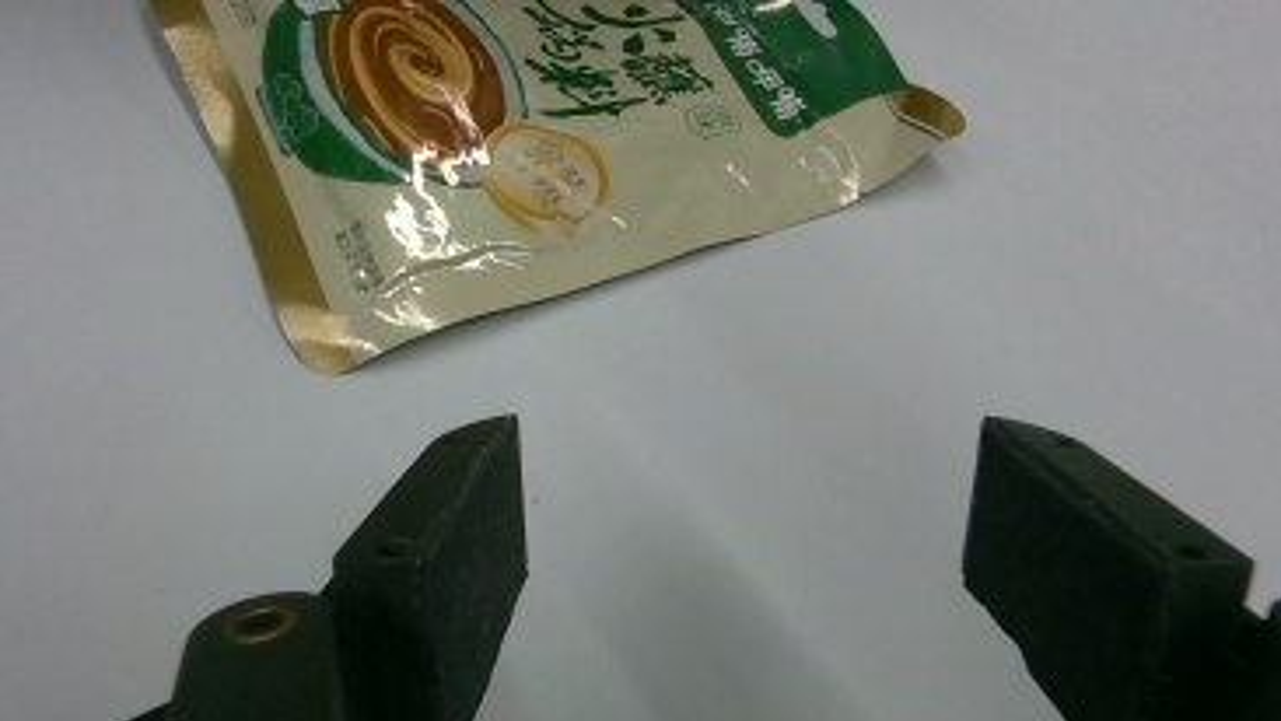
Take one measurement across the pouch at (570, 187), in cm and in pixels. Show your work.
True size: about 15.6 cm
Endpoints: (232, 187), (880, 187)
Size in pixels = 880 - 232 = 648 px
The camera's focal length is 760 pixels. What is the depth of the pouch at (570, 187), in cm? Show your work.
Distance = focal length * true size / size in pixels = 760 * 15.6 / 648 = 18.3 cm
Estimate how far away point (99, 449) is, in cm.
13.3
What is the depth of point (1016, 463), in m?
0.087
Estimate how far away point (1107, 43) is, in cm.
27.6
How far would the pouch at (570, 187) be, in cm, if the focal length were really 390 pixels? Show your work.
Distance = focal length * true size / size in pixels = 390 * 15.6 / 648 = 9.4 cm
